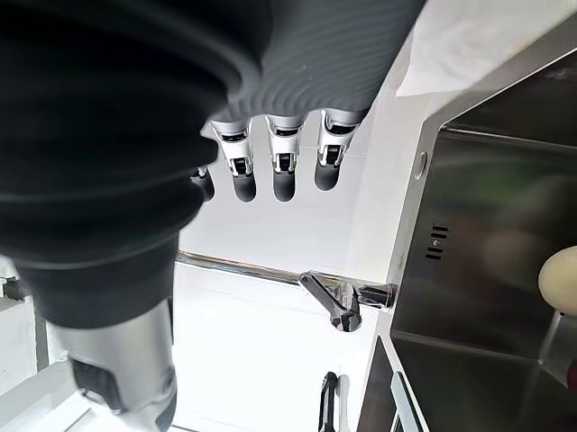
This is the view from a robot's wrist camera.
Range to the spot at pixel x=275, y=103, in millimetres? Estimated at 88 mm.
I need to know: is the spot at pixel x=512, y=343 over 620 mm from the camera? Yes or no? No
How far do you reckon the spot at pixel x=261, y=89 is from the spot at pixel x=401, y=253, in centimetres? Estimated: 42.3 cm.
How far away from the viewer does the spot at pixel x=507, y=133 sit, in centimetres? It's roughly 32.9 cm from the lens.
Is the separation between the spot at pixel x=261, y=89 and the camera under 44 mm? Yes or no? No
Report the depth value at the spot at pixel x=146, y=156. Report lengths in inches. Maybe 2.0 in.
